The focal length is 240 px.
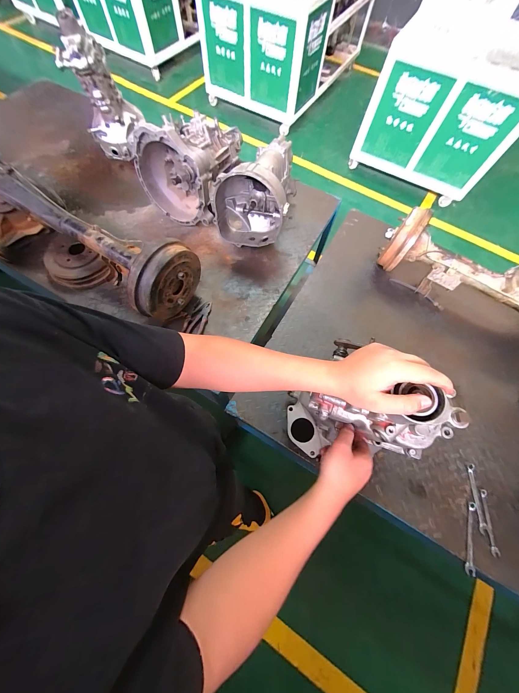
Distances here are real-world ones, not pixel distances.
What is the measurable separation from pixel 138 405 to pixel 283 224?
3.444 feet

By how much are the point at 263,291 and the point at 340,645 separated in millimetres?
1750

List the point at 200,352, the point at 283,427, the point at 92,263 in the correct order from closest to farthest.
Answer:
the point at 200,352
the point at 283,427
the point at 92,263

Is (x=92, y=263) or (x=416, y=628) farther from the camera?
(x=416, y=628)

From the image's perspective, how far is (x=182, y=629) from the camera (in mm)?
262

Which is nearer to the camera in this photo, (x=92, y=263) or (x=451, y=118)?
(x=92, y=263)

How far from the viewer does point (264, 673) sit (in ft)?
4.142

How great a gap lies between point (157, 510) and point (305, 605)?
1645 millimetres

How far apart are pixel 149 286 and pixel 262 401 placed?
19.38 inches

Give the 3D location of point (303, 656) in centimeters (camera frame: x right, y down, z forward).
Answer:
(20.5, 145.2, 116.9)

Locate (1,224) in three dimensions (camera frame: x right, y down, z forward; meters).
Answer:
(-0.924, -0.438, 0.845)

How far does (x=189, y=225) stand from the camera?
3.525 ft

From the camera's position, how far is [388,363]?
303mm

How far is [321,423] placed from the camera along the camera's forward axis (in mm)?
656

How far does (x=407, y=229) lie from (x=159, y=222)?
3.366 feet

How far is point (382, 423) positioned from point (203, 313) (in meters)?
0.713

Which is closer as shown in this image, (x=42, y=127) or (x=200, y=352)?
(x=200, y=352)

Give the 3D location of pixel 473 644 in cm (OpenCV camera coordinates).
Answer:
(99.2, 137.9, 116.0)

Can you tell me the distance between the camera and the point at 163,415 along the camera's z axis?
0.326m

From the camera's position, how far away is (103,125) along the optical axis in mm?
1125

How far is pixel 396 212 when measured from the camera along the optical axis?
87.92 inches

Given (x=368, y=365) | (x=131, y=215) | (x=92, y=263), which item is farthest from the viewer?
(x=131, y=215)

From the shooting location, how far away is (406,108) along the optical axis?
1833mm
